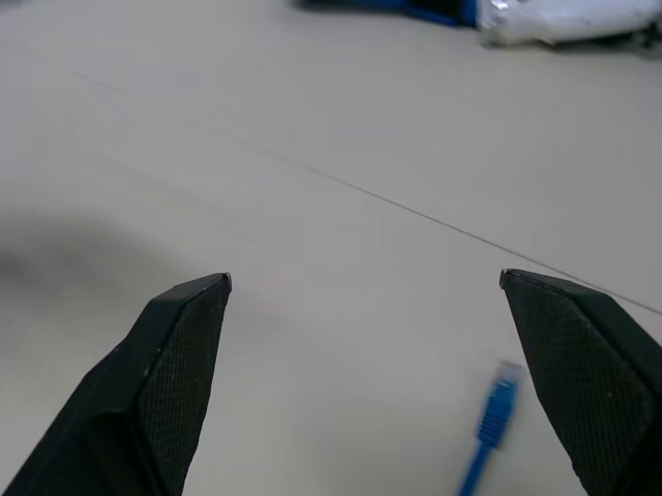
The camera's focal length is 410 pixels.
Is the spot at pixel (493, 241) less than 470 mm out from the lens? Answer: yep
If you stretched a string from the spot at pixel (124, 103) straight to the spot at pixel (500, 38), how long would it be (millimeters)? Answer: The distance is about 405 mm.
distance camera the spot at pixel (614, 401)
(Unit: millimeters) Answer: 63 mm from the camera.
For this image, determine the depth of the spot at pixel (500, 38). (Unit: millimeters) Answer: It's roughly 448 mm from the lens.
